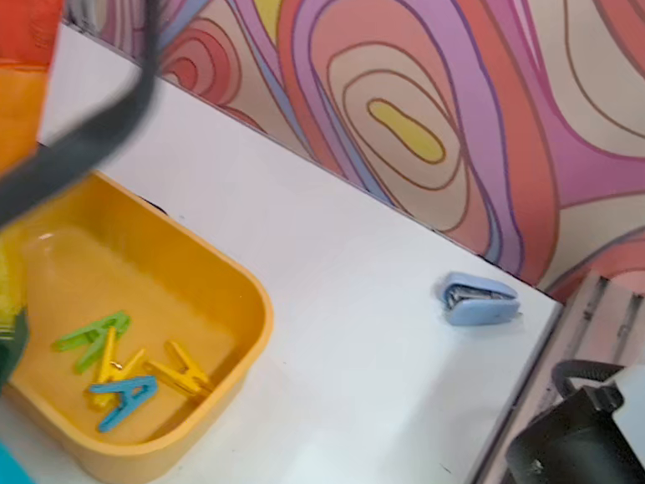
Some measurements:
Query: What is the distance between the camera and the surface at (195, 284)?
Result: About 43 cm.
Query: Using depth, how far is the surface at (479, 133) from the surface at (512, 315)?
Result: 17 cm or so.
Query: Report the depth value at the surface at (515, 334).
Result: Its depth is about 51 cm.
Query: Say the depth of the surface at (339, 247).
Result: Around 55 cm.
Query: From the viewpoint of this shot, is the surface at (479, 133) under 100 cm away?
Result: yep
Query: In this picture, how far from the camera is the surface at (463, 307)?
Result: Estimated at 49 cm.
